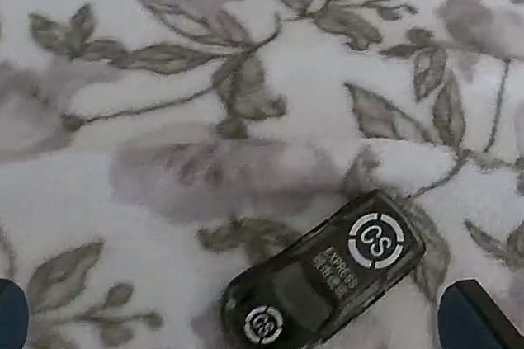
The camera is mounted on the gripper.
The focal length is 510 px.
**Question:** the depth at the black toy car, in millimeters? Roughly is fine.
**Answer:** 146 millimetres

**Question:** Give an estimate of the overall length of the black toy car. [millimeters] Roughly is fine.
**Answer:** 69 millimetres

